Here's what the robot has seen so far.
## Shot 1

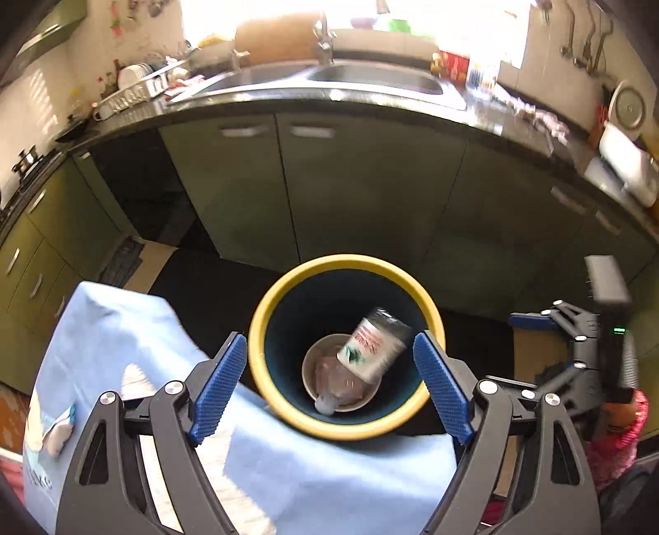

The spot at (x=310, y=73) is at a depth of 0.55 metres.
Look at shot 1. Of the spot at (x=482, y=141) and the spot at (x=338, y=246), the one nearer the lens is the spot at (x=482, y=141).
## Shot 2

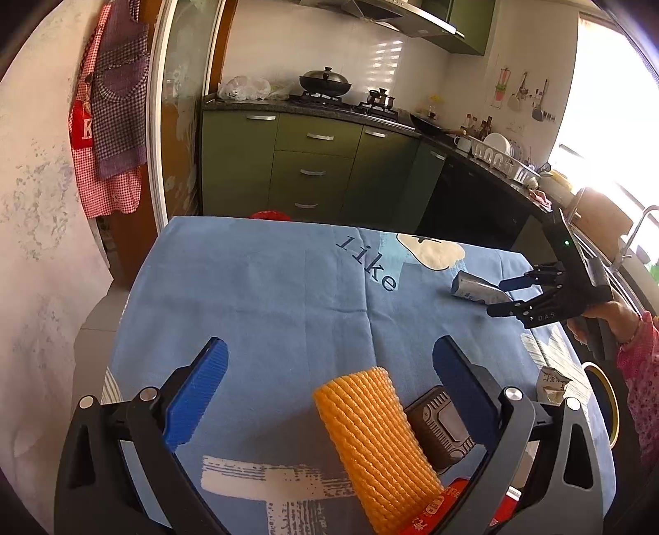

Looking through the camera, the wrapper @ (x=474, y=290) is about 0.29 metres away.
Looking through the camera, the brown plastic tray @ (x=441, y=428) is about 0.14 metres away.
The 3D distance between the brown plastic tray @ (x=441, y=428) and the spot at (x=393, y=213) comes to 1.68 metres.
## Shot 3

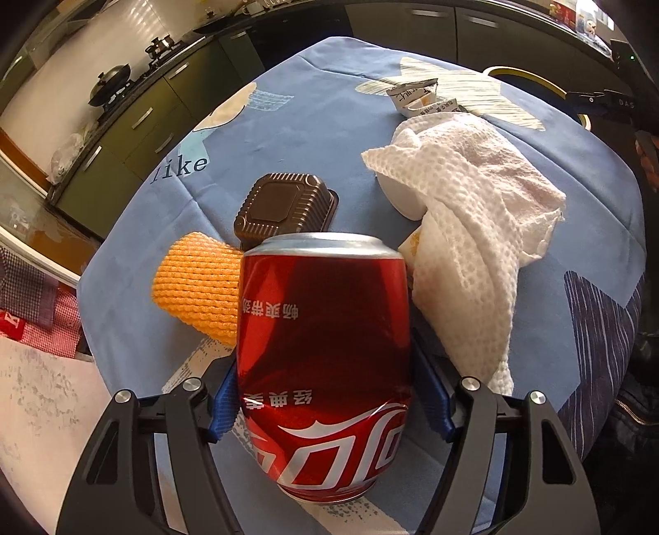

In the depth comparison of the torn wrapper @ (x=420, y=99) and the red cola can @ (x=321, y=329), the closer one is the red cola can.
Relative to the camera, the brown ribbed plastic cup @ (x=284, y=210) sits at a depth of 0.16 metres.
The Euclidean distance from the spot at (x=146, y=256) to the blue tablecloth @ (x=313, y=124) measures 0.23 metres.
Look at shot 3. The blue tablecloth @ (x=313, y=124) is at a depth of 0.24 metres.
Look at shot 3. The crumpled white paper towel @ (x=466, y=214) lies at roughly 0.07 metres from the camera.
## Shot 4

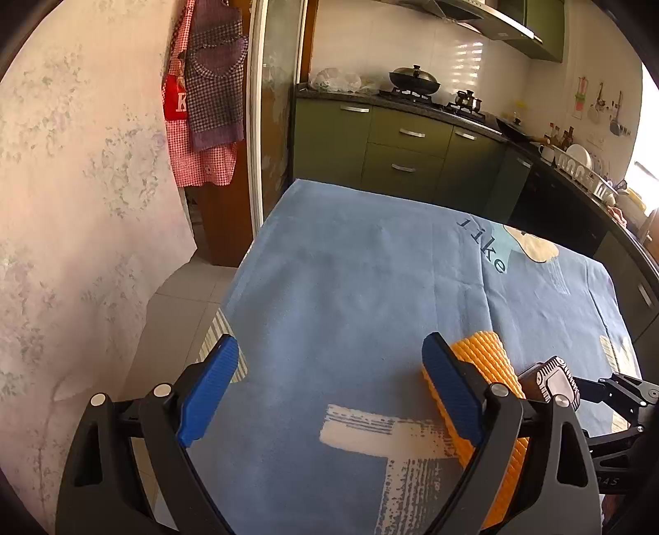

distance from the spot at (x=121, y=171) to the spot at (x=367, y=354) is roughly 0.75 metres
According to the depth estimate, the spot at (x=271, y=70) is 0.71 metres from the camera.
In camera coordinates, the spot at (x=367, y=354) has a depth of 0.17 metres.
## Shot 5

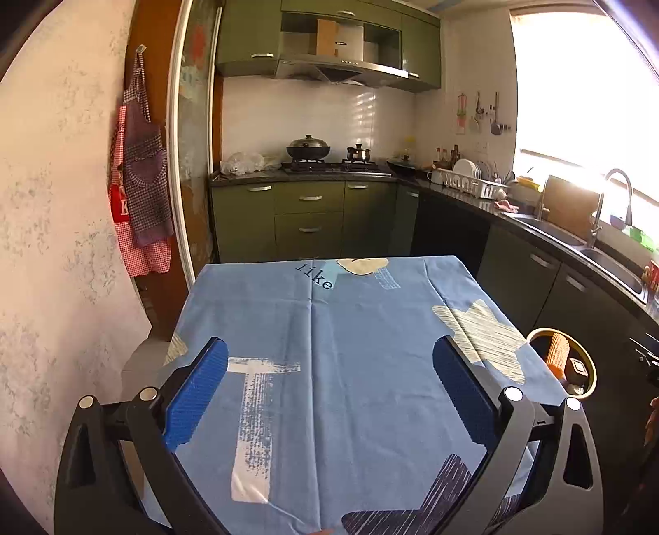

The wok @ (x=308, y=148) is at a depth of 1.57 metres.
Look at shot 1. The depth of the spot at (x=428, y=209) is 0.56 metres.
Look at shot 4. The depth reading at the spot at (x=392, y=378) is 0.16 metres.
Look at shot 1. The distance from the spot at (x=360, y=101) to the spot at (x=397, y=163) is 0.16 metres.
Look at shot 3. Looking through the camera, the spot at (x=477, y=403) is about 0.06 metres away.
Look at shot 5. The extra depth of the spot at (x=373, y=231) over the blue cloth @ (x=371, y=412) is 1.55 metres.
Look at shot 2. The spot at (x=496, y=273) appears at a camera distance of 0.36 metres.
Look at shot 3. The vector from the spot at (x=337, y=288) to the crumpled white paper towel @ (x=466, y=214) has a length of 0.05 metres.
